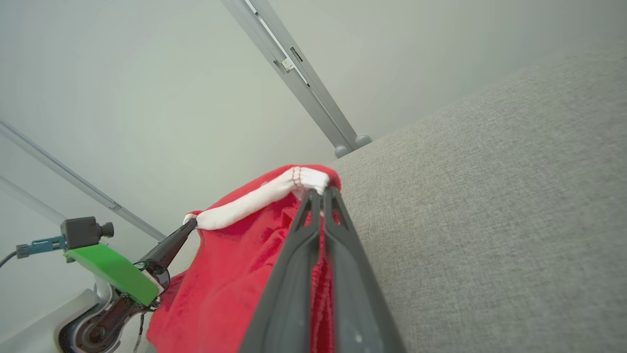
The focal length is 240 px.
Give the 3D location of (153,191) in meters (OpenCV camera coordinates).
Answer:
(-0.631, 0.056, 0.937)

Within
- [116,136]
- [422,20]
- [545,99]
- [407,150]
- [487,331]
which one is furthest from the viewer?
[116,136]

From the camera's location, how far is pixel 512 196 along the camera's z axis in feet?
0.468

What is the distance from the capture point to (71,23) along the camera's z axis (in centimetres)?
54.9

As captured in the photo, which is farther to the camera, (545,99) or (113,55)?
(113,55)

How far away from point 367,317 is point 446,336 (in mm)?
91

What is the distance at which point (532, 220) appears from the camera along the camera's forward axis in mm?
127

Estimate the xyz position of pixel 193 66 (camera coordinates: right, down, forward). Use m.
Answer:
(-0.296, -0.270, 0.583)

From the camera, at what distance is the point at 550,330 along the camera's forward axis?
0.095m

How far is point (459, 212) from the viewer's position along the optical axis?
0.157m

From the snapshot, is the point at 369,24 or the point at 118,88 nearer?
the point at 369,24

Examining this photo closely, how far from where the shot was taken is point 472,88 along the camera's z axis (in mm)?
489

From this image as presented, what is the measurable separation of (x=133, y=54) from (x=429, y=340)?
78.9 cm

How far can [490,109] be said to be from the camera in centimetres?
21.4

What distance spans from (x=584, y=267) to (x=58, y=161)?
1382mm

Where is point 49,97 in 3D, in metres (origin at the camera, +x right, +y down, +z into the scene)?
(-0.827, -0.248, 0.712)

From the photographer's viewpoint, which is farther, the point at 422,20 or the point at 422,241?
the point at 422,20

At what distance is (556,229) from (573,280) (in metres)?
0.027

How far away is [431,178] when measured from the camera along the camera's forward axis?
0.194 m

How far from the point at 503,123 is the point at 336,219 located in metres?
0.184

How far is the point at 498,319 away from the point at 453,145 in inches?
5.48

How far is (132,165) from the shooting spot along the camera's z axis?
33.79 inches

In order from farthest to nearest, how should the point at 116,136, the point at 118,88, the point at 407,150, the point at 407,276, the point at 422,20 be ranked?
the point at 116,136 > the point at 118,88 > the point at 422,20 > the point at 407,150 > the point at 407,276
